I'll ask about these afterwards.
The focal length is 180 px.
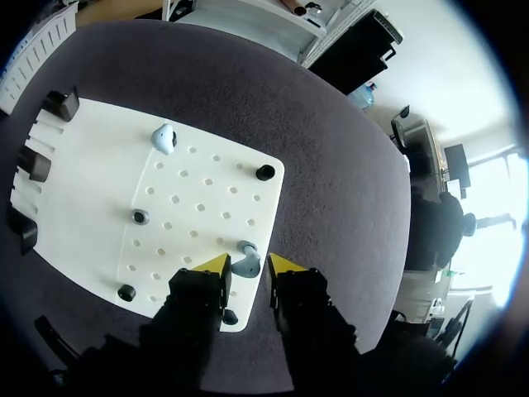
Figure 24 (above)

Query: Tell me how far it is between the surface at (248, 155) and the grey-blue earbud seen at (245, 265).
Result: 3.5 inches
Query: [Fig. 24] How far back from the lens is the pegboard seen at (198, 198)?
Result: 4.9 inches
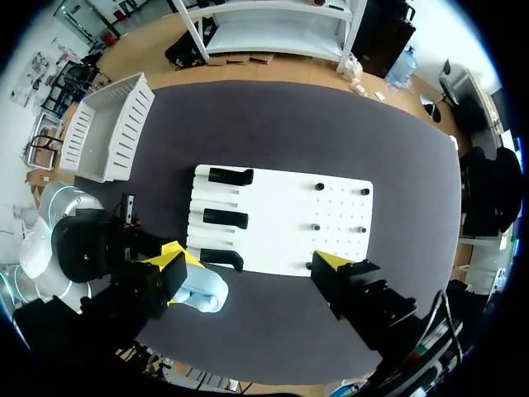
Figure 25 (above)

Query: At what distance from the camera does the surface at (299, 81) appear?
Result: 42.5 inches
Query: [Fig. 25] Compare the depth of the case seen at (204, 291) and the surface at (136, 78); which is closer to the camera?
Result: the case seen at (204, 291)
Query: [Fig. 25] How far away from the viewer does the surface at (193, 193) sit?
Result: 10.8 inches
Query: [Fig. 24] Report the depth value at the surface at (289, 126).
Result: 7.0 inches
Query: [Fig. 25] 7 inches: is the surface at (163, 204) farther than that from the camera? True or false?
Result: true
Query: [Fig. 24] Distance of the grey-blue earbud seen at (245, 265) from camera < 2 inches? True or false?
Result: false
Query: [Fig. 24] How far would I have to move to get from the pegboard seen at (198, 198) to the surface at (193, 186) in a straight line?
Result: 0.4 inches
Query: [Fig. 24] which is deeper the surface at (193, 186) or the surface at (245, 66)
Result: the surface at (245, 66)
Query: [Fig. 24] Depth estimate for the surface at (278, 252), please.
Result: 5.9 inches
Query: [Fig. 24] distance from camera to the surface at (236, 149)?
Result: 5.6 inches
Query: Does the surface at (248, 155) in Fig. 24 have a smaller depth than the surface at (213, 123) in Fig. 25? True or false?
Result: true
